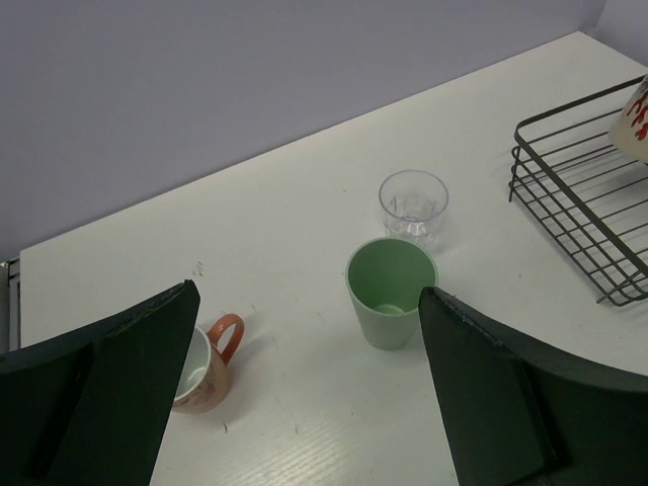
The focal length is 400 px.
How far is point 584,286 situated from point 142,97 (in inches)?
24.28

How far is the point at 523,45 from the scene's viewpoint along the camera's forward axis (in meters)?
0.743

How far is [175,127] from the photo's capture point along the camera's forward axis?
1.888ft

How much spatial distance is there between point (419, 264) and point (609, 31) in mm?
749

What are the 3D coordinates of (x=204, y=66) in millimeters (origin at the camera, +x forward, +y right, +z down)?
(526, -158, -240)

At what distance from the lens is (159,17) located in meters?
0.460

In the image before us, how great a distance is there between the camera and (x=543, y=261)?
0.510 m

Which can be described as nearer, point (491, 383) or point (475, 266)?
point (491, 383)

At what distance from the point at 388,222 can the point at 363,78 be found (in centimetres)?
29.1

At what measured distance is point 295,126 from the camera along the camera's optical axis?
2.179 feet

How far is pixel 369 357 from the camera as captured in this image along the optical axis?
0.462m

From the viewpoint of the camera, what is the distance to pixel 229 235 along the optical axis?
584 mm

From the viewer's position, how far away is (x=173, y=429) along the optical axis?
437 millimetres

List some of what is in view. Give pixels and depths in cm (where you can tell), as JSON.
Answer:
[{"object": "pinkish mug", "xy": [203, 365]}, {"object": "tumbler", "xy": [390, 289], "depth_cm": 46.3}, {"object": "glass", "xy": [413, 203]}]

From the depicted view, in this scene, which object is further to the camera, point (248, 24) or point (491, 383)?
point (248, 24)

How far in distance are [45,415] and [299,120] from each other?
25.00 inches

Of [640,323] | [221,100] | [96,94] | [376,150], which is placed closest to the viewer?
[640,323]

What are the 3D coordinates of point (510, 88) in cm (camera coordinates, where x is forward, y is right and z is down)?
(71.0, 34.1, -28.4)
